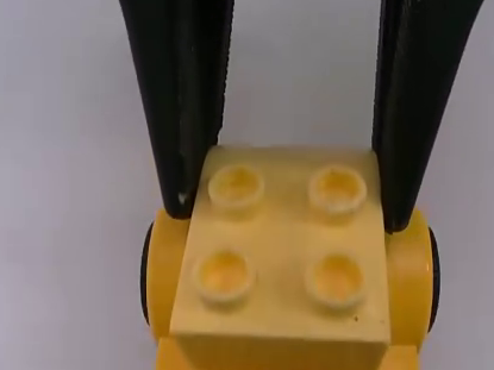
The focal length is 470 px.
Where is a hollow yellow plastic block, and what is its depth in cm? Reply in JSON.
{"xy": [276, 332], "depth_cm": 7.2}
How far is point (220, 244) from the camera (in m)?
0.078
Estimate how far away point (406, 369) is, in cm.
9.0
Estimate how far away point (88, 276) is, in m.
0.124
